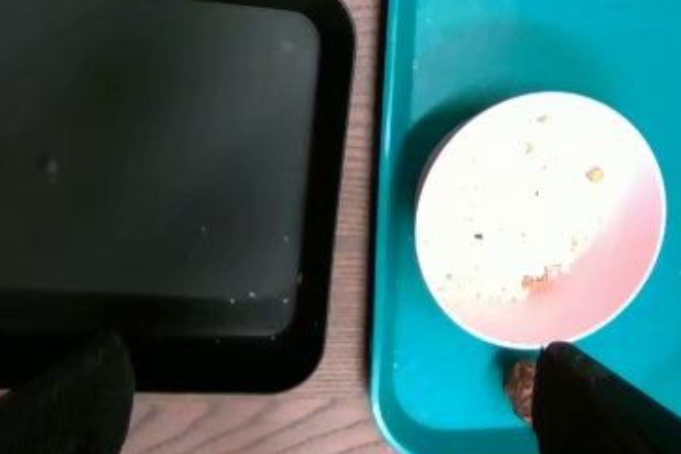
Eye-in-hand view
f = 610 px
Question: How far am I from the small brown food scrap at <518, 379>, measured at the fingertips?
A. 54.9 centimeters
B. 26.2 centimeters
C. 12.5 centimeters
D. 5.9 centimeters
Answer: B. 26.2 centimeters

Question: What direction, left or right, puts the gripper in line with the black tray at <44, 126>?
A. left
B. right
Answer: A. left

Question: Going 9.1 centimeters along the direction the fingers point: short of the black tray still?
A. Yes
B. No
Answer: A. Yes

